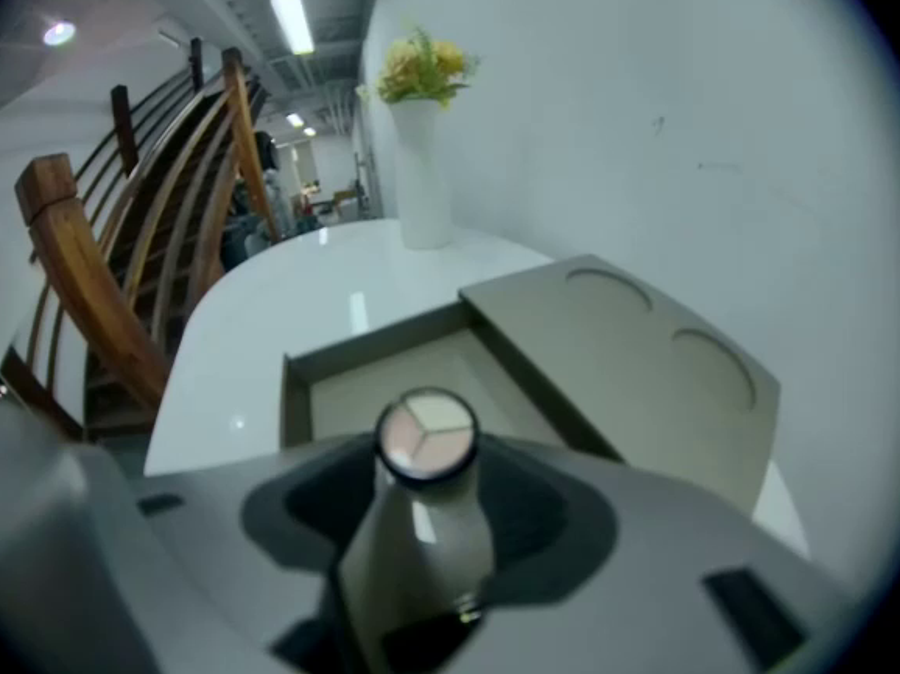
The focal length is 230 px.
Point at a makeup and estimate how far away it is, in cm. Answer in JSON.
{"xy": [424, 447], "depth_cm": 8.8}
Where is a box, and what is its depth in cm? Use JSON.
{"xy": [365, 391], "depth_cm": 17.4}
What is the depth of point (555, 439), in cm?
12.9
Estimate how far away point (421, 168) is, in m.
0.326
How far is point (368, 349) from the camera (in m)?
0.187
